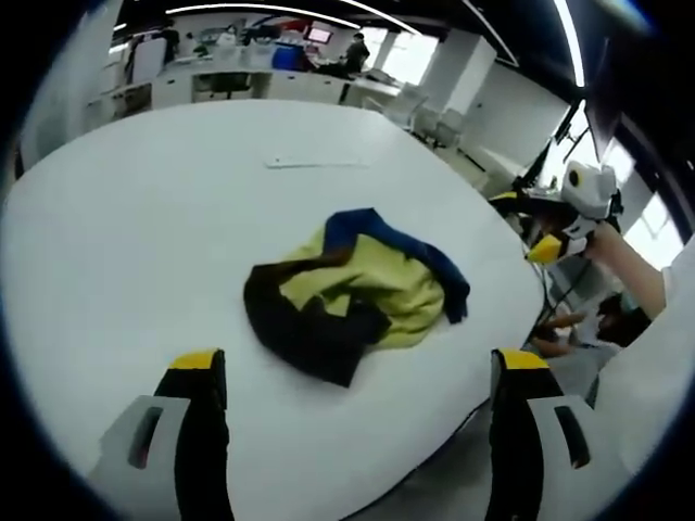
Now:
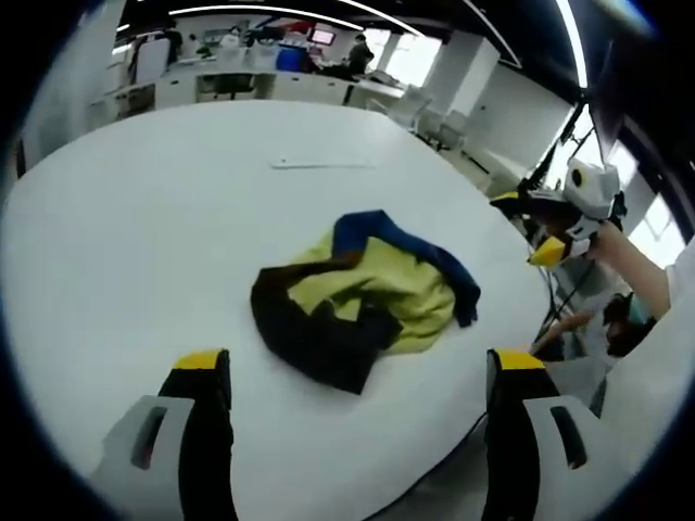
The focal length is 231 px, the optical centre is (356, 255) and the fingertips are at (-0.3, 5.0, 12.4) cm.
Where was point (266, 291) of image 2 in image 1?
[259, 288]
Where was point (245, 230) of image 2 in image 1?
[240, 229]
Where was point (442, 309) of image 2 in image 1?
[431, 305]
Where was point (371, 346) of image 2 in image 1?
[360, 341]
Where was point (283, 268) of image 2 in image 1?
[276, 265]
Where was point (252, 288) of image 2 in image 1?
[245, 284]
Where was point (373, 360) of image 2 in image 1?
[360, 355]
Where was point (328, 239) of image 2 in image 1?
[319, 236]
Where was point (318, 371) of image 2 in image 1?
[309, 365]
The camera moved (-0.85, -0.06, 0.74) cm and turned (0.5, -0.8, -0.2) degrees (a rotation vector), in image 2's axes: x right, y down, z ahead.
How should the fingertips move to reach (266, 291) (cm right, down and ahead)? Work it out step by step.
Same point in image 1: (259, 288)
Lens distortion: small
Corrected for the turn = (259, 288) rotated by (-0.5, 0.8, 0.2) degrees = (263, 290)
Disparity in x = 263 - 266 = -3 px, too small to triangulate
Depth: about 24.1 cm
Right of the camera: about -10.1 cm
Down from the camera: about 4.1 cm
Offset = (right, down, depth) - fingertips = (-10.1, 4.1, 24.1) - (-0.3, 5.0, 12.4) = (-9.8, -0.9, 11.7) cm
If I closed now, would that point be between the fingertips? no
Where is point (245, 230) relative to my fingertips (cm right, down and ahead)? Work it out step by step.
Same point in image 1: (240, 229)
Lens distortion: small
Corrected for the turn = (240, 229) rotated by (-0.5, 0.8, 0.2) degrees = (244, 231)
Disparity in x = 244 - 245 = -1 px, too small to triangulate
Depth: about 30.9 cm
Right of the camera: about -16.3 cm
Down from the camera: about -3.6 cm
Offset = (right, down, depth) - fingertips = (-16.3, -3.6, 30.9) - (-0.3, 5.0, 12.4) = (-16.0, -8.6, 18.5) cm
If I closed now, would that point be between the fingertips? no
